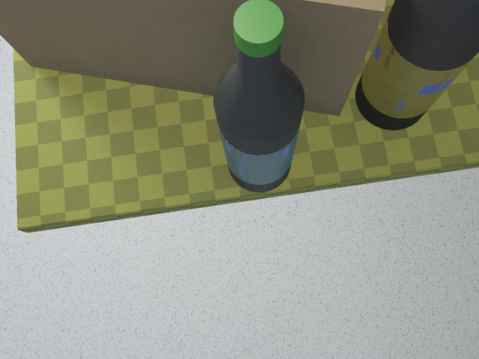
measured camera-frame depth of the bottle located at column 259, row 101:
354 millimeters
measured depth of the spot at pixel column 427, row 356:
1388 millimeters
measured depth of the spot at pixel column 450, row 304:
1420 millimeters
